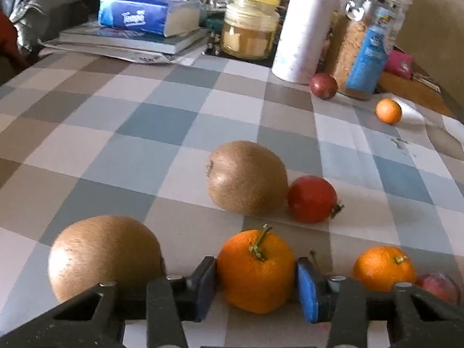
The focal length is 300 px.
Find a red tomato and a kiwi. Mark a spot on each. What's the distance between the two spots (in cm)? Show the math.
Red tomato: at (312, 199), depth: about 20.3 cm
Kiwi: at (104, 255), depth: about 11.0 cm
Offset in the image plane: about 10.1 cm
Depth offset = 20.3 - 11.0 = 9.3 cm
Distance = sqrt(offset in the image plane^2 + depth offset^2) = sqrt(10.1^2 + 9.3^2) = 13.7 cm
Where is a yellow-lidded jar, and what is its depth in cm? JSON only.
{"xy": [250, 25], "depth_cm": 41.3}
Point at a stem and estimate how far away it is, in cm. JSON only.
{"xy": [259, 246], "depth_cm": 14.3}
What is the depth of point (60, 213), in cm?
17.2
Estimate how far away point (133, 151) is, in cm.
23.5
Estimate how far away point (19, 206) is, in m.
0.165
